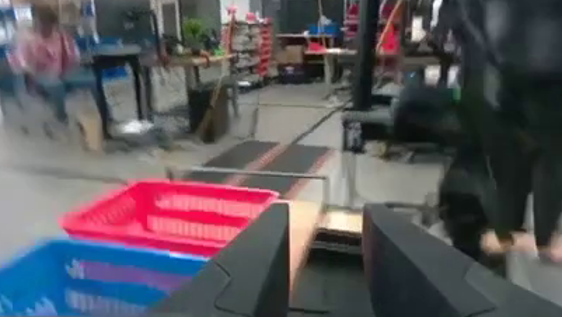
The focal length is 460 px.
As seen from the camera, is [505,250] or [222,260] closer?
[222,260]

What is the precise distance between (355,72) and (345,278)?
2.040 feet

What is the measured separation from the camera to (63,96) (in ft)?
14.903

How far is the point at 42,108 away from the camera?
462.0 cm

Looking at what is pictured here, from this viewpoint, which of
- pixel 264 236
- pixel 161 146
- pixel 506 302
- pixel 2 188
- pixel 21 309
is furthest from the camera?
pixel 161 146

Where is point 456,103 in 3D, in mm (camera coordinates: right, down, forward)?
(122, -39, 313)

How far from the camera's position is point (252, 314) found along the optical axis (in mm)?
59

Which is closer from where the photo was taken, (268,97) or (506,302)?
(506,302)

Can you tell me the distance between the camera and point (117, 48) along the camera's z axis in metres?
4.214

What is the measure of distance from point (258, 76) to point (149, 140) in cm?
164.9

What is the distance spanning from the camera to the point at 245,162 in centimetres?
372.3

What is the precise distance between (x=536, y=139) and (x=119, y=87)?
474.5 centimetres

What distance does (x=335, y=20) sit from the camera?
548.8 centimetres

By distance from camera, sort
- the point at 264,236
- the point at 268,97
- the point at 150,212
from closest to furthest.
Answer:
the point at 264,236
the point at 150,212
the point at 268,97

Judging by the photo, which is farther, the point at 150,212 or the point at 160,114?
the point at 160,114

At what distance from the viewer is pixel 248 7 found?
204.40 inches

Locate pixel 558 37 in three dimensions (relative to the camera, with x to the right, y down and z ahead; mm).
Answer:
(174, -76, 278)

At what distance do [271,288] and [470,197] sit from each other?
58.5 centimetres

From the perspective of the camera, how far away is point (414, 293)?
7.5cm

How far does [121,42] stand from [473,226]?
164.53 inches

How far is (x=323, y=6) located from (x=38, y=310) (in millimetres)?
5483

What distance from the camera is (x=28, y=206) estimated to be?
311.9cm

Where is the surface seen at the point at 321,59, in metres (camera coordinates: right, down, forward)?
(0.504, -1.229, 5.606)
